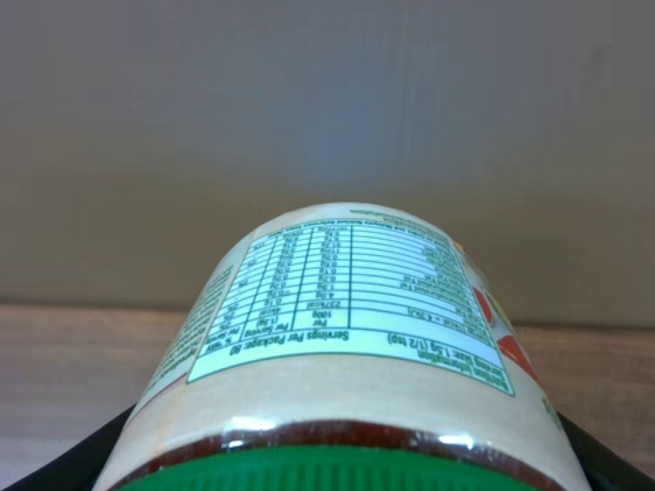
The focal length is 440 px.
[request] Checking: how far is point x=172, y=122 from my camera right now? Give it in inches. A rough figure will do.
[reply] Estimated at 9 inches.
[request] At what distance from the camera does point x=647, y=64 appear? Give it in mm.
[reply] Maybe 172 millimetres.
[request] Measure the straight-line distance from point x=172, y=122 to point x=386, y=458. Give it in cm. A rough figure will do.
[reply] roughly 21 centimetres
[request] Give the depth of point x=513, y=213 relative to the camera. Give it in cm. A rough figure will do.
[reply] Around 24 centimetres.
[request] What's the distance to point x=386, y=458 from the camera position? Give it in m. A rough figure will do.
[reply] Its depth is about 0.05 metres.
